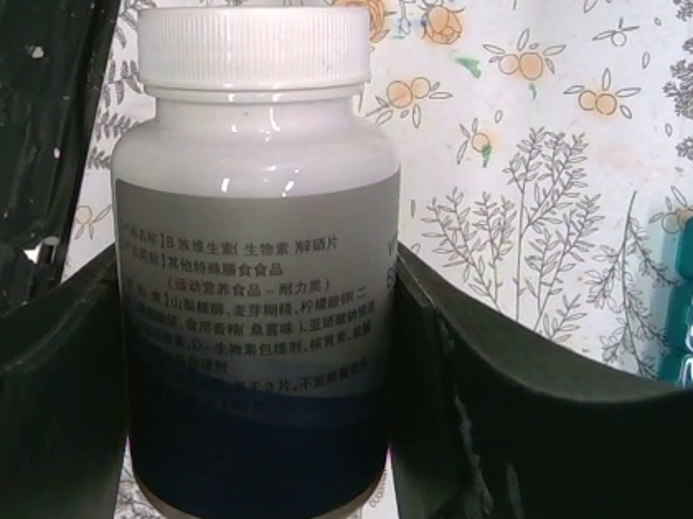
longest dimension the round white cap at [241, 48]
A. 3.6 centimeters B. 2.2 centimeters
A.
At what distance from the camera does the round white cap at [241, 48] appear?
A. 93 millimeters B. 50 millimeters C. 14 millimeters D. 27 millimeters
A.
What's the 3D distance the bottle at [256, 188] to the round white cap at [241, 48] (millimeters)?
20 millimeters
